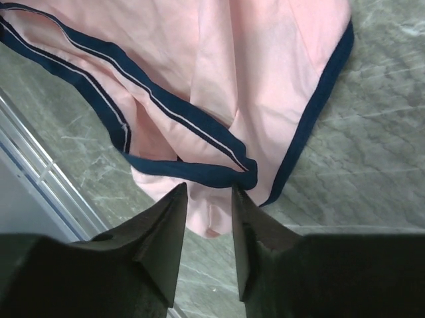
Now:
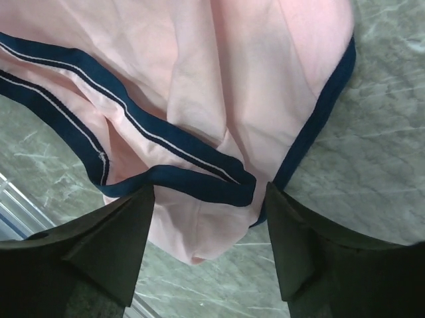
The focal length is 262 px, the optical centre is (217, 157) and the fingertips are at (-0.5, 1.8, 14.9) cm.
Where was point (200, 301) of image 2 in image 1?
[213, 286]
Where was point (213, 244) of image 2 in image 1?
[224, 220]
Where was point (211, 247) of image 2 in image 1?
[223, 223]
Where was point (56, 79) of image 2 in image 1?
[100, 67]
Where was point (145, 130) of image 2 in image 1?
[168, 110]
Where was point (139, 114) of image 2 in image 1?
[164, 96]
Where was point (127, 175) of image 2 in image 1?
[154, 153]
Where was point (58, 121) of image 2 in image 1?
[96, 101]
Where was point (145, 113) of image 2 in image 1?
[170, 95]
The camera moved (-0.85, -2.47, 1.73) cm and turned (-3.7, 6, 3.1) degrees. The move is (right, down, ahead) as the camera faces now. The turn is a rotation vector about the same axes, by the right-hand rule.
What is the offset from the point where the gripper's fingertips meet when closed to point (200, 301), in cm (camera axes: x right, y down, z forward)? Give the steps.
Match in image 1: (213, 286)
Lens distortion: small
Without the rotation = (213, 286) rotated by (3.7, -6, -3.1) degrees = (192, 267)
Shift in y = 267 - 301 = -34 px
Pixels from centre = 267 - 157 = 110 px
Depth = (focal length * move down - pixels from centre * move ahead) / shift = (262 * (-2.47) - 110 * 1.73) / (-34) = (-647.14 - 190.3) / (-34) = -837.44 / (-34) = 24.6 cm
Right of the camera: about -1.6 cm
Down from the camera: about 13.7 cm
From the fingertips = (right, down, depth) - fingertips = (-1.6, 13.7, 24.6) - (-0.5, 1.8, 14.9) = (-1.1, 11.9, 9.7) cm
Would closing now pinch that exact spot? no
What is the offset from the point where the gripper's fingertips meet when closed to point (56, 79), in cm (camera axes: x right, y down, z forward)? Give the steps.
Match in image 1: (100, 67)
Lens distortion: small
Without the rotation = (100, 67) rotated by (3.7, -6, -3.1) degrees = (56, 50)
Shift in y = 50 - 79 = -29 px
Pixels from centre = 50 - 157 = -107 px
Depth = (focal length * move down - pixels from centre * move ahead) / shift = (262 * (-2.47) - (-107) * 1.73) / (-29) = (-647.14 - (-185.11)) / (-29) = -462.03 / (-29) = 15.9 cm
Right of the camera = (x - centre x) * depth / focal length = (56 - 217) * 15.9 / 262 = -9.8 cm
Down from the camera = (y - centre y) * depth / focal length = (79 - 157) * 15.9 / 262 = -4.7 cm
From the fingertips = (right, down, depth) - fingertips = (-9.8, -4.7, 15.9) - (-0.5, 1.8, 14.9) = (-9.3, -6.5, 1.0) cm
Would closing now pinch that exact spot? no
